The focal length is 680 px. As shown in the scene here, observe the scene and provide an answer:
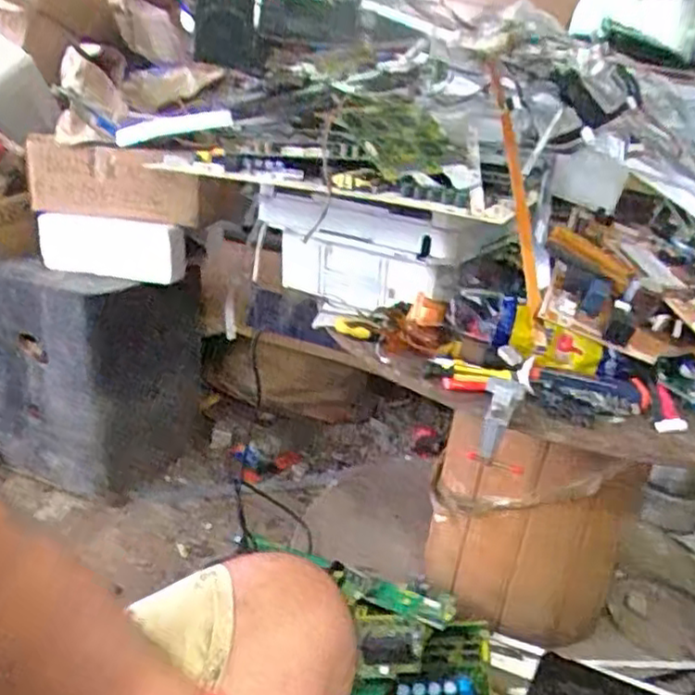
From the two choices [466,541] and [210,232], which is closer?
[466,541]

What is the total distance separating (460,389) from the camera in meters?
0.699

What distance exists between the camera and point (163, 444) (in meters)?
1.248

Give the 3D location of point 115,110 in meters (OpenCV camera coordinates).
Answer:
(-0.343, -0.350, 1.011)

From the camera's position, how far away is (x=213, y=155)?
2.871ft

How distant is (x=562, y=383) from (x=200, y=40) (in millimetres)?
1262

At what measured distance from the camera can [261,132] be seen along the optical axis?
2.827 feet

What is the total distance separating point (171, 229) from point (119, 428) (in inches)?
14.17

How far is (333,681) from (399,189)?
1.558ft

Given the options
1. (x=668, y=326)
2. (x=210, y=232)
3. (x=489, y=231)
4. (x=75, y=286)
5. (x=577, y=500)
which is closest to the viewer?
(x=668, y=326)

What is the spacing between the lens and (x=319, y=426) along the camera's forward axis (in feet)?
5.165

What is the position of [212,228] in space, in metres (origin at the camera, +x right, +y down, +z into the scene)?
(-0.251, -0.221, 1.271)

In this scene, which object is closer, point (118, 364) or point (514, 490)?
point (514, 490)

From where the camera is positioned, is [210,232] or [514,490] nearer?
[514,490]

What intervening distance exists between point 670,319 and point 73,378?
93.0cm

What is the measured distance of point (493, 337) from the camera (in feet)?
2.505

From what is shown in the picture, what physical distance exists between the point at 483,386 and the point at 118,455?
75.5 centimetres

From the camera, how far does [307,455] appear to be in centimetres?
144.8

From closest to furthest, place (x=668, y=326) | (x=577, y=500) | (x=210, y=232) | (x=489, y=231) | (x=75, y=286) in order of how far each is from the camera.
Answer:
(x=668, y=326)
(x=489, y=231)
(x=577, y=500)
(x=75, y=286)
(x=210, y=232)

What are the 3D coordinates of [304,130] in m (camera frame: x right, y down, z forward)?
(-0.054, -0.271, 0.853)

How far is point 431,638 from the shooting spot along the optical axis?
3.011 ft

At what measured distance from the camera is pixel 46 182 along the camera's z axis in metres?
1.164

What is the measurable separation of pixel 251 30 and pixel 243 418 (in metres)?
0.866
